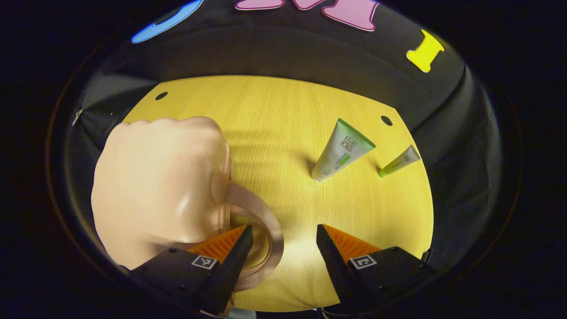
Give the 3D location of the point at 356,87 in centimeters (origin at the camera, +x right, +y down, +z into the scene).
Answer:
(26.6, -29.9, 42.4)

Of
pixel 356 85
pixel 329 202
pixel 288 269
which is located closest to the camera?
pixel 288 269

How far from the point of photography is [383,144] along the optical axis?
0.342 metres

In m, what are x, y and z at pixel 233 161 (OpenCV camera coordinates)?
(-0.095, 0.005, 0.264)

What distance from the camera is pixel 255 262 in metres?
0.171

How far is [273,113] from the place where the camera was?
1.116 feet

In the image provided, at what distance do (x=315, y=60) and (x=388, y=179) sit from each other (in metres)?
0.430

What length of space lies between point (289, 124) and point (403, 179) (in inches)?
14.24

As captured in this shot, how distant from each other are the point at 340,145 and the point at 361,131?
0.746 feet

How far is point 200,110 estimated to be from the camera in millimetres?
326

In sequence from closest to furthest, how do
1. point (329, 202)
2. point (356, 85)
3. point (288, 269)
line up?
point (288, 269), point (329, 202), point (356, 85)

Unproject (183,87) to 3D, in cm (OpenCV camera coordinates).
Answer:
(-36.7, -30.2, 37.9)

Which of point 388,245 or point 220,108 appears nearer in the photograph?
point 388,245

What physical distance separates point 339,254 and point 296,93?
0.436 metres

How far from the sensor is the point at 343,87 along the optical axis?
17.16 inches

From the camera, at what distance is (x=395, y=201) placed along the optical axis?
0.264 m

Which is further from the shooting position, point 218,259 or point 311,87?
point 311,87

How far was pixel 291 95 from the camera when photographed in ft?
1.271

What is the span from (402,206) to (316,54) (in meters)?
0.529

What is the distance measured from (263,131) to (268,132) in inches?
0.46

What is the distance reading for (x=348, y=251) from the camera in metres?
0.078

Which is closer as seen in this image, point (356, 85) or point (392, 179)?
point (392, 179)

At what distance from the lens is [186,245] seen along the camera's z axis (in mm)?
82
